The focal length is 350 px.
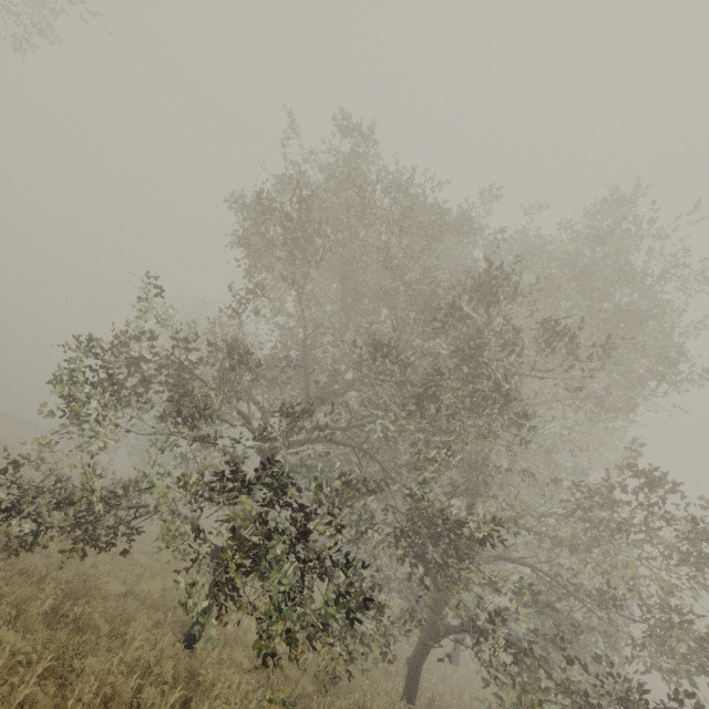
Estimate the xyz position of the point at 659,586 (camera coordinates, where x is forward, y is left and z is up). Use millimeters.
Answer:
(7809, -6723, -5112)

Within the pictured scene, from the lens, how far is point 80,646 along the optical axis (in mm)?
5816

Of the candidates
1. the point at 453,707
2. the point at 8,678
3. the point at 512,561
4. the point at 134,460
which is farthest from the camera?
the point at 134,460

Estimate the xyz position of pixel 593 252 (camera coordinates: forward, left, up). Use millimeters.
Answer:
(10344, -6966, 2990)

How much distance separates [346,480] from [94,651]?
534 centimetres

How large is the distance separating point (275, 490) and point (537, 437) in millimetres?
11582

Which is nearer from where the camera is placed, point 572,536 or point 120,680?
point 120,680

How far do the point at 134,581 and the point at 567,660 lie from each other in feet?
35.1

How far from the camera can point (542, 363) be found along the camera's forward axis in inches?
485

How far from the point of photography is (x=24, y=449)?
71.4ft

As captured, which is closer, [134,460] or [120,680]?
[120,680]

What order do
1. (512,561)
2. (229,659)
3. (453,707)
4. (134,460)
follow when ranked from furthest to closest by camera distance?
(134,460) → (453,707) → (512,561) → (229,659)

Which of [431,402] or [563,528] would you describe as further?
[563,528]

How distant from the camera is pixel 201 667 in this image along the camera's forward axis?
271 inches

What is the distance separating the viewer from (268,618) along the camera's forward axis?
16.9 feet

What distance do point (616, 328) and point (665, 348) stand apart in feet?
5.01

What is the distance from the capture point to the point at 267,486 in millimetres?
5688

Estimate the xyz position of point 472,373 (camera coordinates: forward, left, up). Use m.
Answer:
(7.50, -2.50, -0.41)

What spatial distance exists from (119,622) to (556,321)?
1105 cm

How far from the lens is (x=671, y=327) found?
1009 cm

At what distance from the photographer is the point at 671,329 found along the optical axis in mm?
10062

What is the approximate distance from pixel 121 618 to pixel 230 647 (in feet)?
10.8
